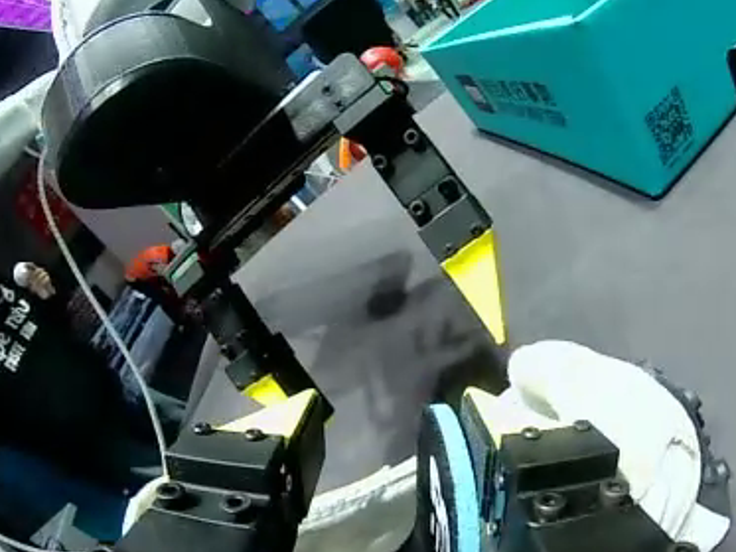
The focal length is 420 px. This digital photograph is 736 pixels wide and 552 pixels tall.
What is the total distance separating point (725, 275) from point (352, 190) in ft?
2.222

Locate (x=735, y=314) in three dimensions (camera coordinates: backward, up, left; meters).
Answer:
(-0.153, -0.025, -0.187)

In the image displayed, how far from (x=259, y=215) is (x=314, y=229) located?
23.53 inches

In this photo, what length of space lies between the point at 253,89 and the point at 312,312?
413 millimetres

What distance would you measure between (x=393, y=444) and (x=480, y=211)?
0.198 m

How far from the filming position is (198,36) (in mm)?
109

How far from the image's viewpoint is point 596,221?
0.278m

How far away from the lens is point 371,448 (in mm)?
286

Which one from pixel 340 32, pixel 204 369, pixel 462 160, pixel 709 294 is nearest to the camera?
pixel 709 294

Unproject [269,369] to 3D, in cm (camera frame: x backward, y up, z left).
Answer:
(-17.4, -4.1, 4.3)

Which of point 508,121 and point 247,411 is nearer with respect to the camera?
point 508,121

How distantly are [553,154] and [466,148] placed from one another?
18.8cm

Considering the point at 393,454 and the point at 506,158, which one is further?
the point at 506,158

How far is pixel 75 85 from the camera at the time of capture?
0.284 feet

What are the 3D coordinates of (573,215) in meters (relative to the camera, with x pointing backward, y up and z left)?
(-0.302, 0.046, -0.163)

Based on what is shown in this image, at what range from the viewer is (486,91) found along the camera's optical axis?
40.3cm

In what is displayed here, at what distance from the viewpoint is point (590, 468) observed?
0.215ft

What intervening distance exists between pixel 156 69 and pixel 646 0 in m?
0.269

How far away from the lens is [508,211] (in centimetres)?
37.4

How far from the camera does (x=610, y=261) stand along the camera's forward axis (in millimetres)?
245

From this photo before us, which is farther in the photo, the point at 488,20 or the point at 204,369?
the point at 204,369

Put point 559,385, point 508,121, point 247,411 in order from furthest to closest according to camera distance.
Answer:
1. point 247,411
2. point 508,121
3. point 559,385

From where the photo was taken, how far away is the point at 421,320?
1.164 ft
